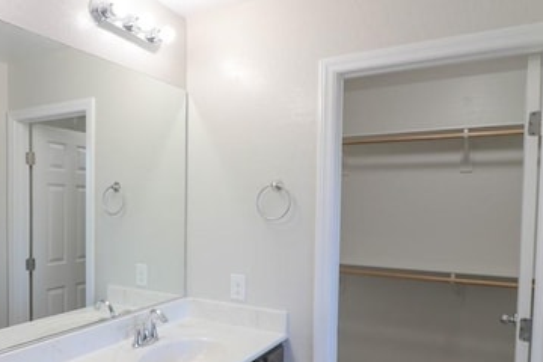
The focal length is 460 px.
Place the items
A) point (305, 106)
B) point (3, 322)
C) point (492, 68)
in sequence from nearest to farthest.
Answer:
point (3, 322)
point (305, 106)
point (492, 68)

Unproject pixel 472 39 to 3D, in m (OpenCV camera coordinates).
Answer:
(0.71, -0.50, 1.87)

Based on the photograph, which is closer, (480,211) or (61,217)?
(61,217)

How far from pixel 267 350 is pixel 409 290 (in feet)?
6.88

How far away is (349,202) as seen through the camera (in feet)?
12.7

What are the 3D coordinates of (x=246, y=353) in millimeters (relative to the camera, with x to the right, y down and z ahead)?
(-102, 691, 1786)

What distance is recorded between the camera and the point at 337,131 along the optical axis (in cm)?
205

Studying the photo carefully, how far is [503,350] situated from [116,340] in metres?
2.81

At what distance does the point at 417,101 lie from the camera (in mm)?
3642

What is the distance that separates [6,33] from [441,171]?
9.84 feet

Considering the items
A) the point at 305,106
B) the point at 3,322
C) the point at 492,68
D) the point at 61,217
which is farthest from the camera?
the point at 492,68

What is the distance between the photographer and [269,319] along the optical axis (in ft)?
6.90

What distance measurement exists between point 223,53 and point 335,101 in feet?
2.00

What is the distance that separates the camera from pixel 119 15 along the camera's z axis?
1922 mm

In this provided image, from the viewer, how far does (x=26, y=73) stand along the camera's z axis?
1561mm

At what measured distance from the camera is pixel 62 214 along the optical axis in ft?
5.82

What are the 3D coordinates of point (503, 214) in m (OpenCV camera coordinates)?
(1.53, 0.25, 3.41)

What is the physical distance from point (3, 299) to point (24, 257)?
0.60ft

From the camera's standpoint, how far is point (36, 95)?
5.31ft

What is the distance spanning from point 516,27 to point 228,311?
1.60m

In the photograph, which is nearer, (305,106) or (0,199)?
(0,199)

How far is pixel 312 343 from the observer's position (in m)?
2.03
